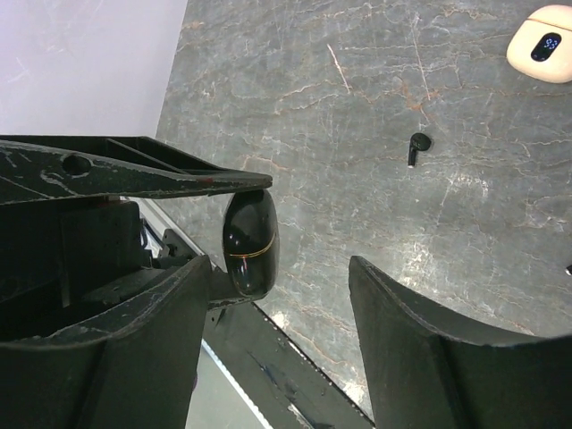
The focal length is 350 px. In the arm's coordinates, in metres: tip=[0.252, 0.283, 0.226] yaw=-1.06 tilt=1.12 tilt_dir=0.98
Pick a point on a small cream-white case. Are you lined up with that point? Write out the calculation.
Small cream-white case: at (550, 20)
Going straight down, the gripper lands at: (279, 263)
Gap right in the image ≈ 0.083 m
Gap up in the image ≈ 0.159 m
Image right, in the arm's axes = (cos(yaw), sin(yaw)) = (cos(-1.06), sin(-1.06)) = (0.489, -0.872)
Image up, in the arm's axes = (-sin(yaw), cos(yaw)) = (0.872, 0.489)
Move = gap right * image right + gap up * image up = 0.083 * (0.489, -0.872) + 0.159 * (0.872, 0.489) = (0.179, 0.005) m
New position = tip + move = (0.252, 0.283) + (0.179, 0.005) = (0.431, 0.288) m
Distance to move = sqrt(0.179^2 + 0.005^2) = 0.179 m
Lined up (within 0.02 m)? 0.179 >= 0.02, so no
